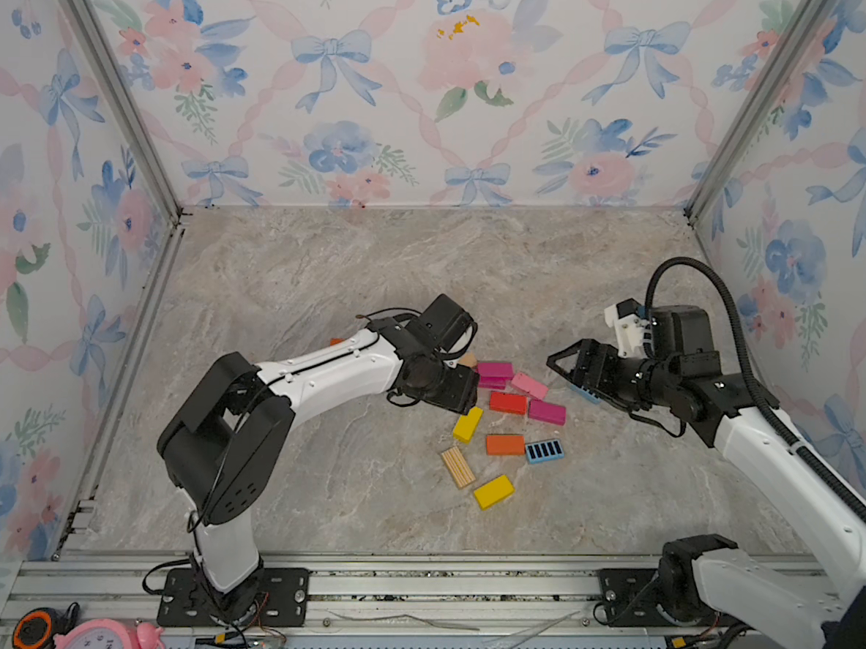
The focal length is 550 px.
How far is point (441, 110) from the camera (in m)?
1.086
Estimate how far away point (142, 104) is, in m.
1.054
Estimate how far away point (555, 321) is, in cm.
105.7
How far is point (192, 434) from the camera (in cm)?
49.8
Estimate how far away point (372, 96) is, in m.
1.058
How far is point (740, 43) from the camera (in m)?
0.976
